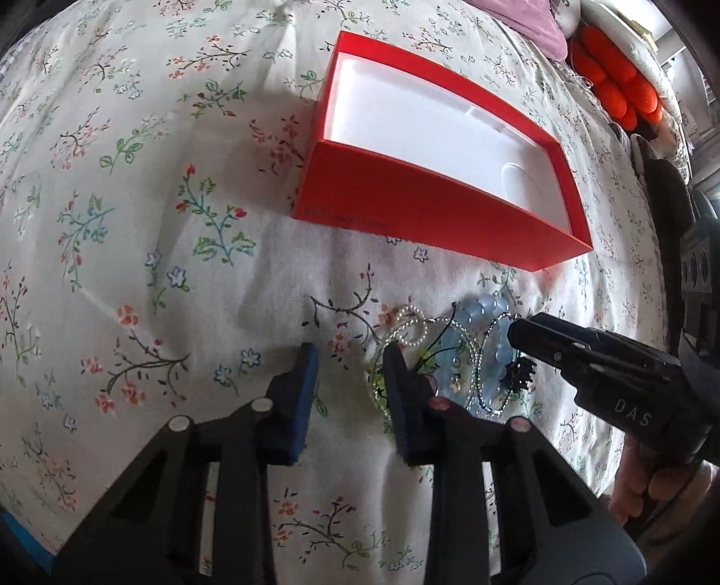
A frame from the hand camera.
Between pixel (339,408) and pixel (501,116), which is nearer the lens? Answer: It's pixel (339,408).
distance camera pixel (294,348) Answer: Looks like 11.7 centimetres.
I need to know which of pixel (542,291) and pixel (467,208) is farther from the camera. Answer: The farther one is pixel (542,291).
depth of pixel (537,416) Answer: Roughly 14.8 centimetres from the viewpoint.
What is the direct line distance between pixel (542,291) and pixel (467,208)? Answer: Close to 12.1 centimetres.
